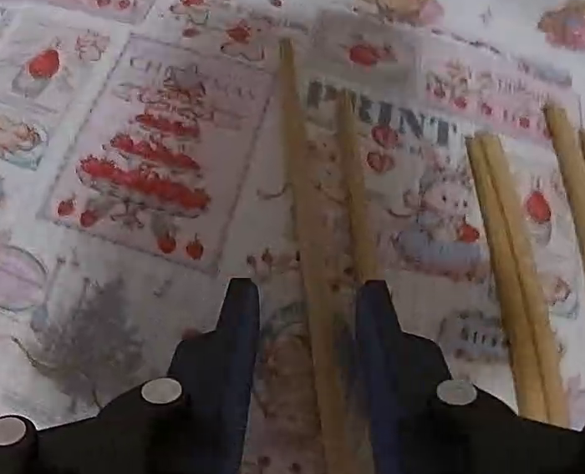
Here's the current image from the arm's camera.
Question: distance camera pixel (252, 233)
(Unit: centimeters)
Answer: 14.2 centimeters

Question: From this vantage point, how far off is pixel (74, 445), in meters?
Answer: 0.068 meters

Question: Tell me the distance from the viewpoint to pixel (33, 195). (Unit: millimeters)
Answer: 134 millimeters

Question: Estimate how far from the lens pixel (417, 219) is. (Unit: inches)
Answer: 6.0 inches

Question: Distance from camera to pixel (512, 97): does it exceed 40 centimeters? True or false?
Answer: False

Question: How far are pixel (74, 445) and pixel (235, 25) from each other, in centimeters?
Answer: 14.7 centimeters

